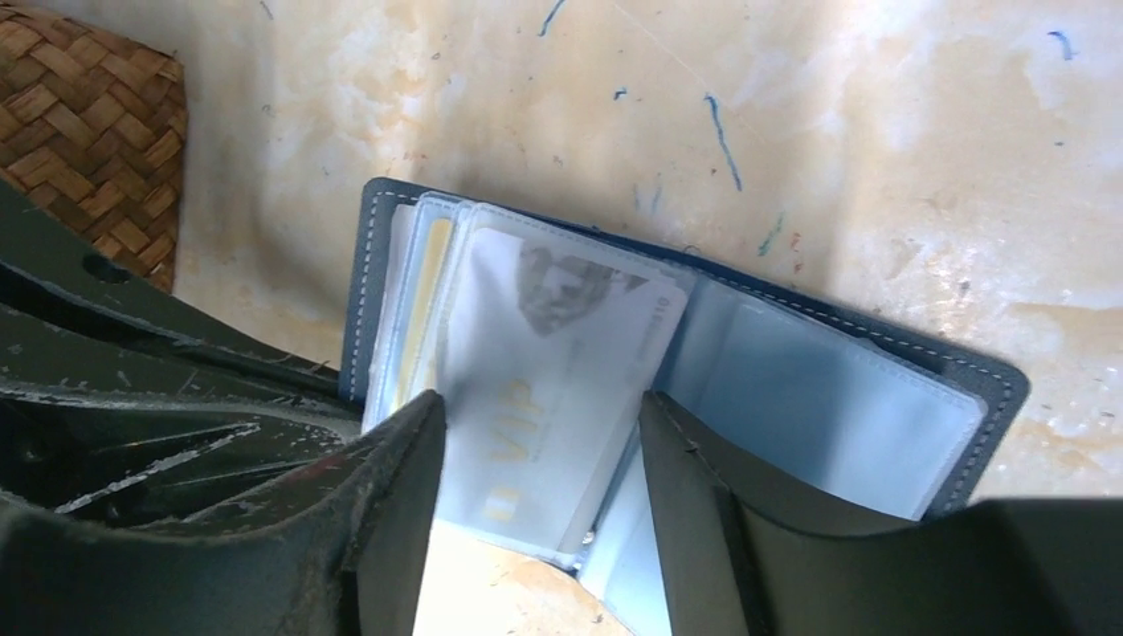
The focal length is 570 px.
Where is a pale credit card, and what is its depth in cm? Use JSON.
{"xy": [559, 312], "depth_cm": 13.5}
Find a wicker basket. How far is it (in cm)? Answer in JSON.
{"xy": [92, 89], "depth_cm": 17.2}
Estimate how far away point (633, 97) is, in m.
0.145
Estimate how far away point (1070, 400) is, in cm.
12.2
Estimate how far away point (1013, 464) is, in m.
0.128
